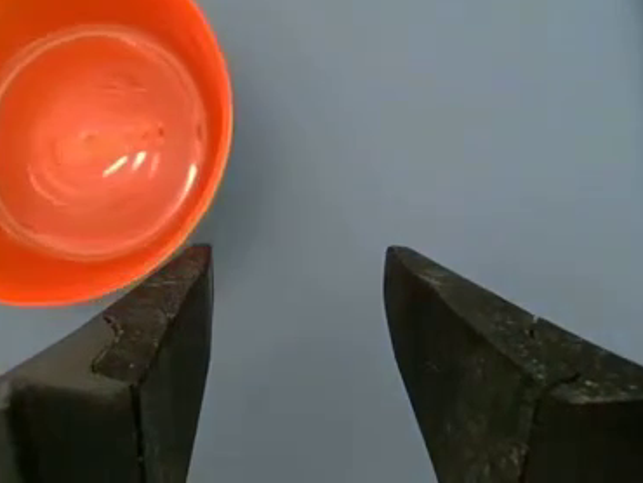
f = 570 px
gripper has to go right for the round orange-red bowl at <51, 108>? No.
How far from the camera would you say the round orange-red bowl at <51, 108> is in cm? 21.2 centimetres.
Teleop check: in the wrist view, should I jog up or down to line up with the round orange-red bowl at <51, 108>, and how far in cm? Up: 0.5 centimetres.
